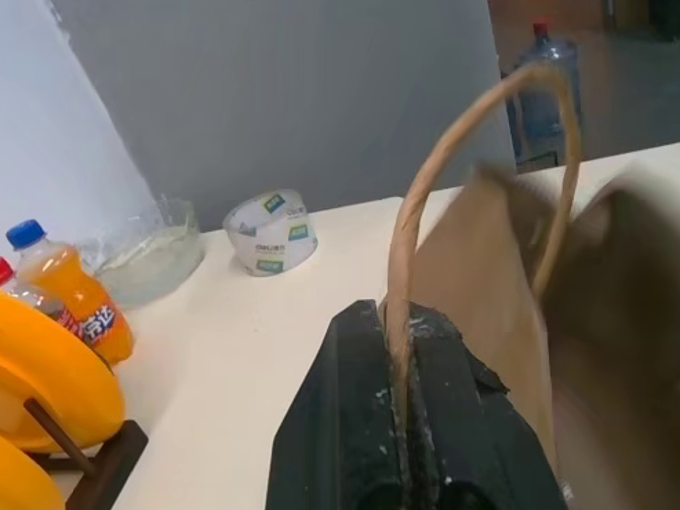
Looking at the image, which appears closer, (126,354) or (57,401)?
(57,401)

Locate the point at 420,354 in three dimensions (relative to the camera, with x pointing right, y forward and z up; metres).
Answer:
(0.011, 0.072, -0.013)

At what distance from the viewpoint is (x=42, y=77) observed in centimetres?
65.0

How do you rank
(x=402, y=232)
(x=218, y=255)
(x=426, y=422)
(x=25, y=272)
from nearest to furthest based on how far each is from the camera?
(x=426, y=422), (x=402, y=232), (x=25, y=272), (x=218, y=255)

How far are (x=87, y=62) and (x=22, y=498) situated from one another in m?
0.58

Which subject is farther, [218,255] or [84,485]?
[218,255]

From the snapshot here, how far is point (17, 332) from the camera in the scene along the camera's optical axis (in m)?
0.32

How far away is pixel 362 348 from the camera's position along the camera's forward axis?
0.07 meters

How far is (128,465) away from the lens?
387mm

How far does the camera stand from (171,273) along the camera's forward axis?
60.7 centimetres

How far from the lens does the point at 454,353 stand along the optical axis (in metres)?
0.07

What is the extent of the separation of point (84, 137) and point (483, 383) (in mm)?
735

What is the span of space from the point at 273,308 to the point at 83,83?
43.1 centimetres

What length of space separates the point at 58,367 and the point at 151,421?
0.12m

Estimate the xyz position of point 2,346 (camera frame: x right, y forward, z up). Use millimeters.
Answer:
(-201, 316, -55)

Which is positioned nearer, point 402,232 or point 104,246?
point 402,232

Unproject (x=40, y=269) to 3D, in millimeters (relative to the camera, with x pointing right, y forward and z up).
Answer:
(-251, 450, -12)

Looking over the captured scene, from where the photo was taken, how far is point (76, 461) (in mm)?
365

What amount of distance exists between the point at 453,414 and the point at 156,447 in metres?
0.39

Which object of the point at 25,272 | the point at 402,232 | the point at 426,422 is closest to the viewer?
the point at 426,422

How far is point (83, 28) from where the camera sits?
688mm

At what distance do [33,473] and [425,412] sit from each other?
315 millimetres

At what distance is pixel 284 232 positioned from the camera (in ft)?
1.80
